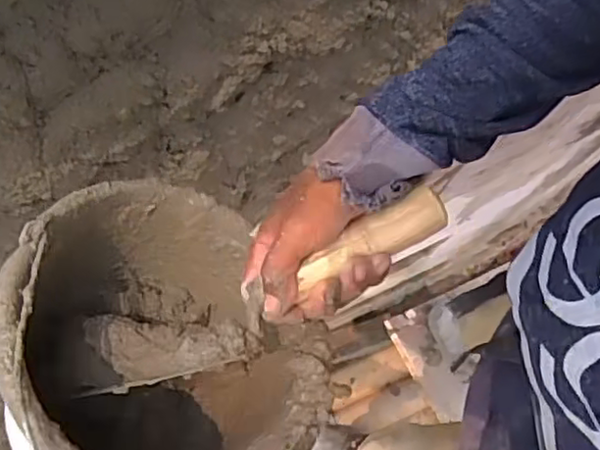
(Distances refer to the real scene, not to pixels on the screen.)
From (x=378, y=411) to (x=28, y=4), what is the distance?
1.046 metres

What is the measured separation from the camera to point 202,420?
52.0cm

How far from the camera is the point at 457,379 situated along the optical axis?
1.307m

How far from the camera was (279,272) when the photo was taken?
0.399 metres

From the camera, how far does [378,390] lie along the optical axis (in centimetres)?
133.5

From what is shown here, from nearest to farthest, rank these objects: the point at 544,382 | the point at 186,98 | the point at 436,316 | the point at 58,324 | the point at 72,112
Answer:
the point at 544,382 < the point at 58,324 < the point at 72,112 < the point at 186,98 < the point at 436,316

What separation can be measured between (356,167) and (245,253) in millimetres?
157

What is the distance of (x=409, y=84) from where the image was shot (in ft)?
1.350

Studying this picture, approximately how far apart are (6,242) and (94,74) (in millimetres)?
332

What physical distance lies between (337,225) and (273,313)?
7.0cm

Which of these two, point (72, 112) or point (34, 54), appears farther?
point (72, 112)

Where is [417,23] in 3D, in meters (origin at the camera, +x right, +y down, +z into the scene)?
(0.145, -0.254, 0.834)

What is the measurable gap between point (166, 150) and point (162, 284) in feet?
1.062

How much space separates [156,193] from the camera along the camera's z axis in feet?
1.603

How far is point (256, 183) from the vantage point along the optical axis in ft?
3.575

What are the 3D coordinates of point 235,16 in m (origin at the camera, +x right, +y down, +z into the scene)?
(-0.064, -0.206, 0.635)

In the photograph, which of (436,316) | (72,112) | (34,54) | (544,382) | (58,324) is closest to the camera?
(544,382)

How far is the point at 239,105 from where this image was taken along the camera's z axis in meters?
0.789

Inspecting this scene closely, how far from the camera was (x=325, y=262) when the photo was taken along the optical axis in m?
0.420

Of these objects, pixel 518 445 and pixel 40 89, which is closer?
pixel 518 445

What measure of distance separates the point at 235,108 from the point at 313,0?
17.3cm

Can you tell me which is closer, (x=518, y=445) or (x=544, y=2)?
(x=544, y=2)

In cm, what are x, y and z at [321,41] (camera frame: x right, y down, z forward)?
(2.2, -20.8, 74.1)
